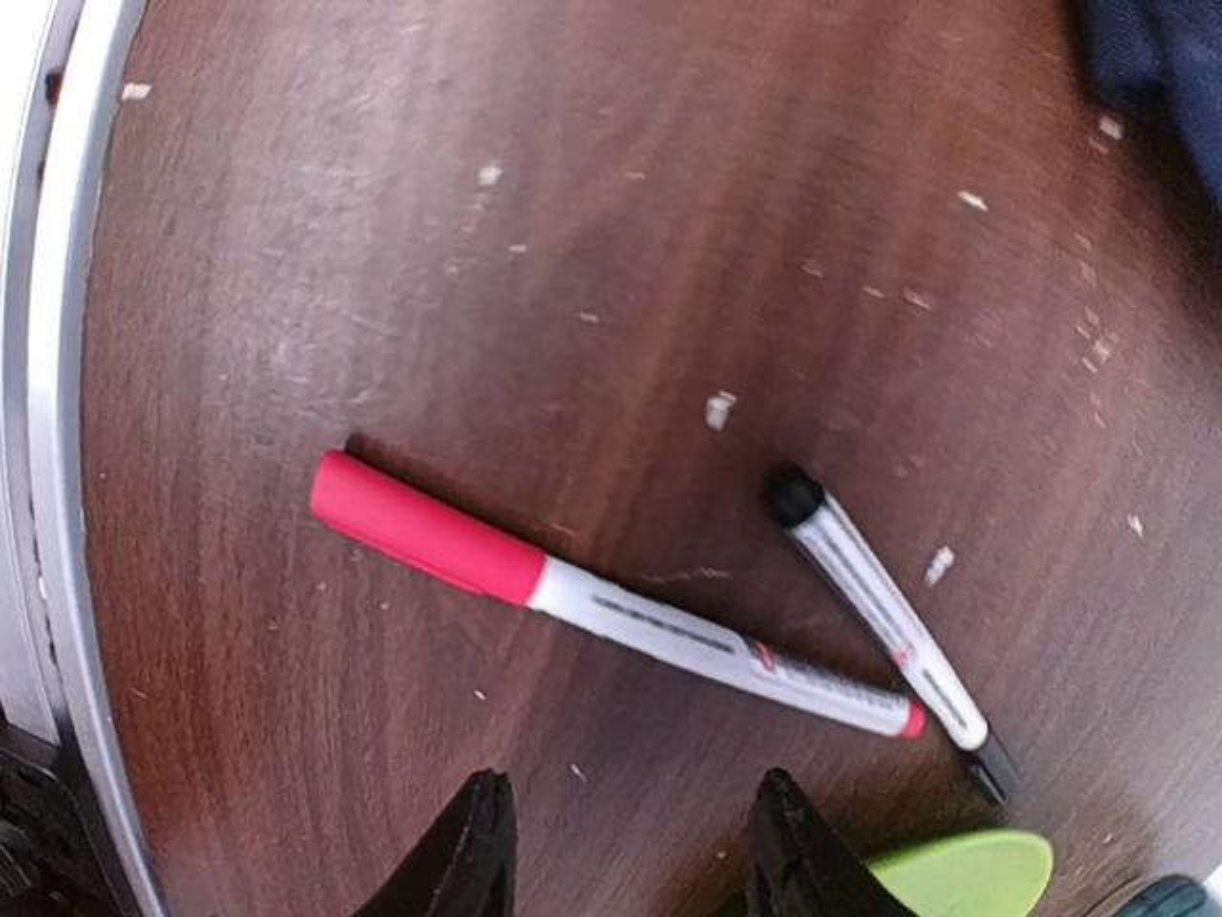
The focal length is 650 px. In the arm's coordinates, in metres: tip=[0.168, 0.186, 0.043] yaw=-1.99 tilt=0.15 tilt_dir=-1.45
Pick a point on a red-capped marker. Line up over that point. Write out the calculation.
Red-capped marker: at (592, 593)
Spot straight below the gripper: (605, 664)
Error right in the picture ~ -0.003 m
Error up in the picture ~ 0.023 m
Picture right, in the arm's axes = (cos(yaw), sin(yaw)) = (cos(-1.99), sin(-1.99)) = (-0.407, -0.913)
Picture up, in the arm's axes = (-sin(yaw), cos(yaw)) = (0.913, -0.407)
Move = error right * picture right + error up * picture up = -0.003 * (-0.407, -0.913) + 0.023 * (0.913, -0.407) = (0.022, -0.007) m
New position = tip + move = (0.168, 0.186) + (0.022, -0.007) = (0.190, 0.179) m
Length of the move = sqrt(0.022**2 + (-0.007)**2) = 0.023 m
Already lined up (within 0.02 m)? 0.023 >= 0.02, so no
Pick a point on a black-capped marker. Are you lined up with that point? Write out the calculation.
Black-capped marker: at (883, 627)
Spot straight below the gripper: (605, 664)
Error right in the picture ~ 0.055 m
Error up in the picture ~ 0.008 m
Picture right, in the arm's axes = (cos(yaw), sin(yaw)) = (cos(-1.99), sin(-1.99)) = (-0.407, -0.913)
Picture up, in the arm's axes = (-sin(yaw), cos(yaw)) = (0.913, -0.407)
Move = error right * picture right + error up * picture up = 0.055 * (-0.407, -0.913) + 0.008 * (0.913, -0.407) = (-0.015, -0.053) m
New position = tip + move = (0.168, 0.186) + (-0.015, -0.053) = (0.153, 0.133) m
Length of the move = sqrt((-0.015)**2 + (-0.053)**2) = 0.055 m
Lined up (within 0.02 m)? 0.055 >= 0.02, so no
